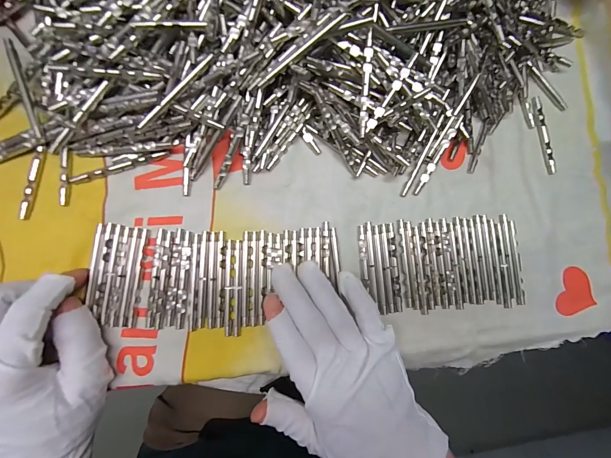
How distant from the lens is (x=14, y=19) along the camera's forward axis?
21.0cm

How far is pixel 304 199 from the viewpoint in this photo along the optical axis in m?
0.225

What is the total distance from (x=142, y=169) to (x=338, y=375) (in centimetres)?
19.7

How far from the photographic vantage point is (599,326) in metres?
0.248

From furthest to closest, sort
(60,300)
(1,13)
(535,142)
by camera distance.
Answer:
(535,142)
(1,13)
(60,300)

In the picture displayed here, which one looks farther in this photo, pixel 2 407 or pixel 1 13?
pixel 1 13

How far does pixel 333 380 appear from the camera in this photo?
185 millimetres

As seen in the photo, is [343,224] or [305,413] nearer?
[305,413]

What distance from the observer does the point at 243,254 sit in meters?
0.215

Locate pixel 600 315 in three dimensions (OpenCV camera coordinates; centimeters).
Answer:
(25.0, 7.4, 24.8)

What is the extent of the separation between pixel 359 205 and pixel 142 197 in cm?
16.4

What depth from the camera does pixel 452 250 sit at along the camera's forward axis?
23.4 cm

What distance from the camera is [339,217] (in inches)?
9.02

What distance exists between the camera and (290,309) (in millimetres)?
202

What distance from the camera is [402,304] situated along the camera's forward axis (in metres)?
0.227

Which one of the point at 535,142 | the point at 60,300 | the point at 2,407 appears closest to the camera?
the point at 2,407

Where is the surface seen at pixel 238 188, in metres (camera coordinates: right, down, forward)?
(-0.051, -0.031, 0.222)

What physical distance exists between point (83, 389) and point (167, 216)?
117 millimetres

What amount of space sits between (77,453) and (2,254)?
0.139m

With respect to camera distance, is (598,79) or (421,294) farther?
(598,79)

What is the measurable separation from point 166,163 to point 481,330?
0.912 ft

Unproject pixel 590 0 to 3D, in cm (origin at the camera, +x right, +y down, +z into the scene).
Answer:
(24.7, -19.8, 25.4)

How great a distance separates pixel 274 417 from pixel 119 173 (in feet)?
0.651
